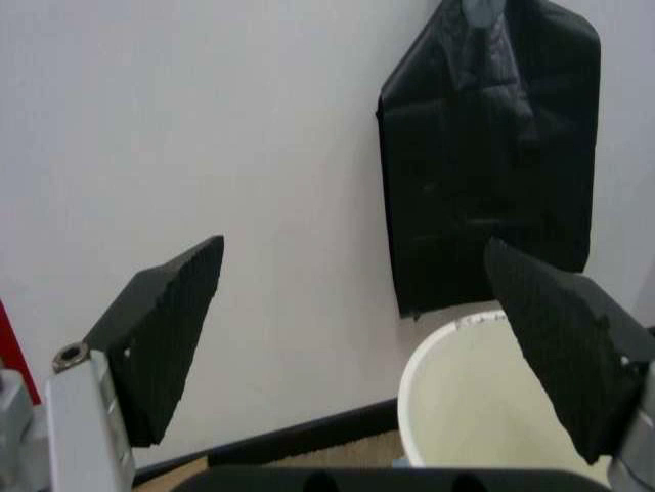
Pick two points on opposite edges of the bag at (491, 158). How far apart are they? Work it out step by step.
Physical span ≈ 30.4 cm
Edges: (382, 158), (594, 158)
Apparent span = 594 − 382 = 212 px
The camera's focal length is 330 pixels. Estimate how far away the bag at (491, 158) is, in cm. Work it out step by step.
Distance from the camera = focal length × physical span ÷ apparent span = 330 × 30.4 ÷ 212 = 47.3 cm
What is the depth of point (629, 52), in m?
0.539
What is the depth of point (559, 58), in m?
0.449
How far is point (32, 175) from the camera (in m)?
0.479
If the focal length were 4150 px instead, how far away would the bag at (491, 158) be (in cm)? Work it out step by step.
Distance from the camera = focal length × physical span ÷ apparent span = 4150 × 30.4 ÷ 212 = 595.1 cm
